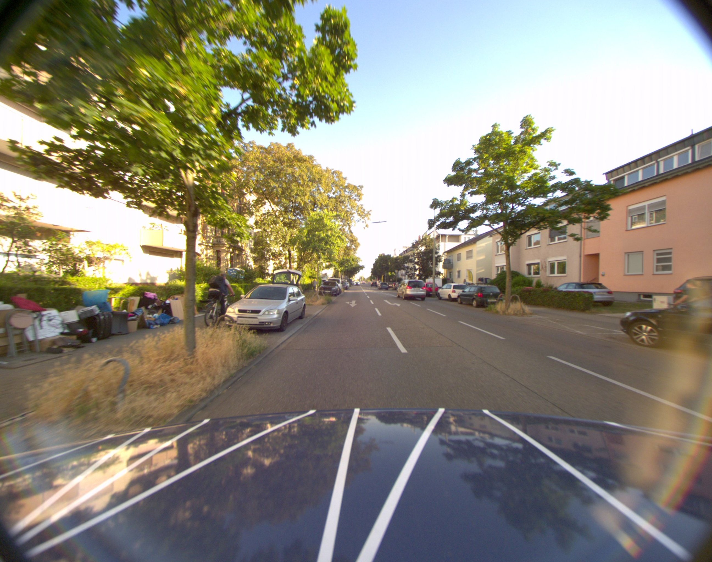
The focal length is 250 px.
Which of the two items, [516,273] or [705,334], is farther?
[516,273]

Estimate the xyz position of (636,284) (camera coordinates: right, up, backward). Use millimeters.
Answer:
(18470, -74, -16560)

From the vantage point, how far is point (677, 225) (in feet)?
47.4

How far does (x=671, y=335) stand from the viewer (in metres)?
5.60

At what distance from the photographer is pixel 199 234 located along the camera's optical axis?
22.6 metres

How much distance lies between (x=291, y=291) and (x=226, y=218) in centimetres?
366

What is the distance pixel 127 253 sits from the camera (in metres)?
10.7

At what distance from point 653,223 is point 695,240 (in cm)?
283

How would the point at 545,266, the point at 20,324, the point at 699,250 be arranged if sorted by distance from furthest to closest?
the point at 545,266 → the point at 699,250 → the point at 20,324

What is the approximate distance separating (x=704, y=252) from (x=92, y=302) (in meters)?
26.0

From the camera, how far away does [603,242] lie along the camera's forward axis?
1881cm

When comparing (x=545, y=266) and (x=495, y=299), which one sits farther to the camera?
(x=545, y=266)

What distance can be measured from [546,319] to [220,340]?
1254 centimetres

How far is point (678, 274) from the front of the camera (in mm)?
14374

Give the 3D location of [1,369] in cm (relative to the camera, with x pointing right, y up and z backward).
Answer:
(-631, -152, -443)

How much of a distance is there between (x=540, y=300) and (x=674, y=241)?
26.5 feet

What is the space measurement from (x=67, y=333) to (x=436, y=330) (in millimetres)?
9283

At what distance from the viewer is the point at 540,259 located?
25.5 m

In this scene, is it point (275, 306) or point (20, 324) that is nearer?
point (20, 324)

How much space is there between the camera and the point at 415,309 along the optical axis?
13.7 meters

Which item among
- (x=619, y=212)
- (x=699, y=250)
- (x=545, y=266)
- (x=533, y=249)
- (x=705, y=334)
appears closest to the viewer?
(x=705, y=334)

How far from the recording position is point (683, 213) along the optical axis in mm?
14201

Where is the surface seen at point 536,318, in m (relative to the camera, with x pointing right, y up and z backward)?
(8.19, -1.57, -11.44)
